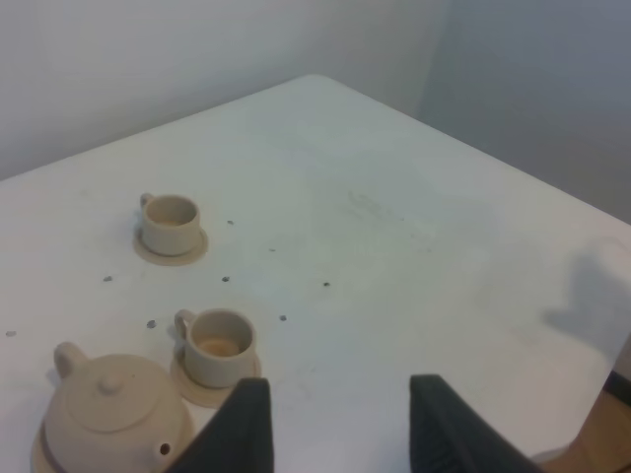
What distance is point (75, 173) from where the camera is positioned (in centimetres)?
63.9

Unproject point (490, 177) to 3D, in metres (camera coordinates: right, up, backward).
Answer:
(0.236, 0.075, -0.814)

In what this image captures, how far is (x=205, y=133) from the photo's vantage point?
0.759m

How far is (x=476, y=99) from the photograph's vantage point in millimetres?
1252

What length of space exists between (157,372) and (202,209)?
0.902 feet

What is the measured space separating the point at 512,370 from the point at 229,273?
0.904 feet

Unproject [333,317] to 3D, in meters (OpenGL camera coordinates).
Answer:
(0.017, -0.078, -0.559)

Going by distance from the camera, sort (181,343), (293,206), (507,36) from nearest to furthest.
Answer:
(181,343), (293,206), (507,36)

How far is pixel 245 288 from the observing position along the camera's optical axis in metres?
0.563

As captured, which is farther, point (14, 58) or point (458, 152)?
point (458, 152)

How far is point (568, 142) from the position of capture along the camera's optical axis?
1169 mm

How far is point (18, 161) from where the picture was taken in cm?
66.2

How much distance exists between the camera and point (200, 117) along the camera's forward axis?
0.787 metres

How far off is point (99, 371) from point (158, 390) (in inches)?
1.51

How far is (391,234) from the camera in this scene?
67.6 cm

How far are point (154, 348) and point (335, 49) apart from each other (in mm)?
668

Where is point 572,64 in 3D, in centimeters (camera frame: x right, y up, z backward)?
(46.7, 30.8, -110.3)

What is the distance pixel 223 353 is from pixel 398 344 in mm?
162

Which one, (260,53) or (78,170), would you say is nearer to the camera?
(78,170)

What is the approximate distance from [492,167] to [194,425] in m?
0.573

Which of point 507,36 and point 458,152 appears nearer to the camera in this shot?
point 458,152

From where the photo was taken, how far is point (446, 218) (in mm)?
720

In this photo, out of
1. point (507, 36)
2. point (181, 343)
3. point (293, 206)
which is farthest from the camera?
point (507, 36)
